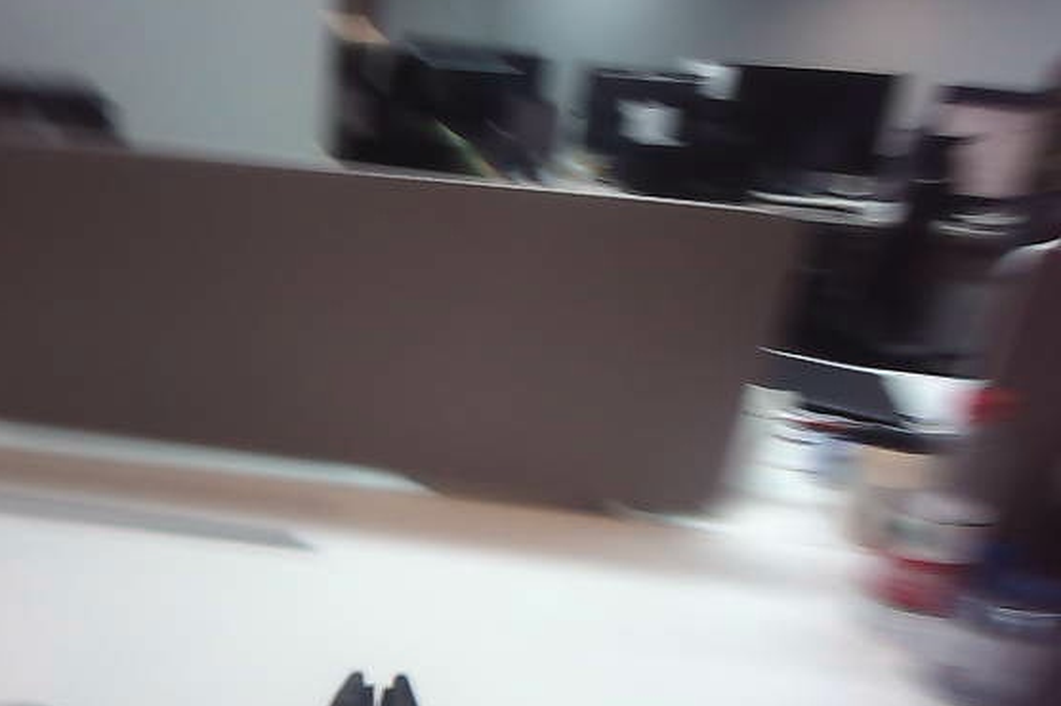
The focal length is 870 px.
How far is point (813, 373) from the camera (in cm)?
144.0
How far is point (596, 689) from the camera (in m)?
0.663
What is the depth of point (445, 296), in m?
0.857
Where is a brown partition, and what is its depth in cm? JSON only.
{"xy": [315, 317], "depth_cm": 87.8}
